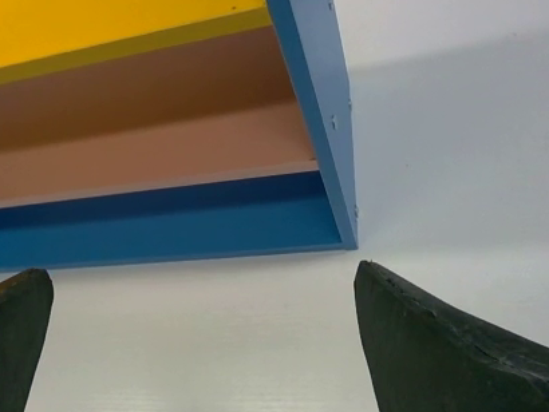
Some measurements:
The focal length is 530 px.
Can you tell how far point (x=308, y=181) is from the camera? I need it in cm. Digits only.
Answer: 52
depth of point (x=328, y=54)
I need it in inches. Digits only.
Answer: 15
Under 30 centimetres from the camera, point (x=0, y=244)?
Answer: No
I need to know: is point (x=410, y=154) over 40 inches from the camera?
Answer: No
